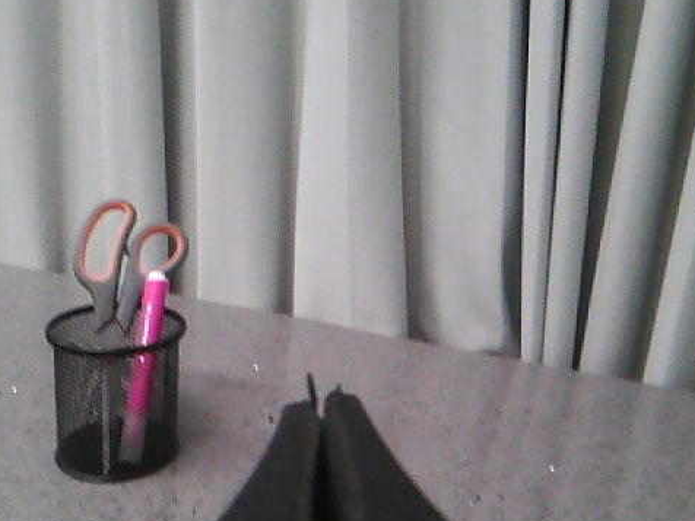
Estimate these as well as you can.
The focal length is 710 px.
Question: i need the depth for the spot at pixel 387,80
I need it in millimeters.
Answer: Approximately 700 mm.

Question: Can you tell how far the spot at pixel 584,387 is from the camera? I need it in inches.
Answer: Close to 25.9 in.

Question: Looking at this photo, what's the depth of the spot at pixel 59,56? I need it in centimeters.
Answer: Around 82.1 cm.

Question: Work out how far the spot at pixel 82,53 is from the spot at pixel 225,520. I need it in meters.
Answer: Straight line: 0.818 m.

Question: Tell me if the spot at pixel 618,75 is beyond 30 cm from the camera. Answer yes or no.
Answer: yes

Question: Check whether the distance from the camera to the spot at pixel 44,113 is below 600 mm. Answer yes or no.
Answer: no

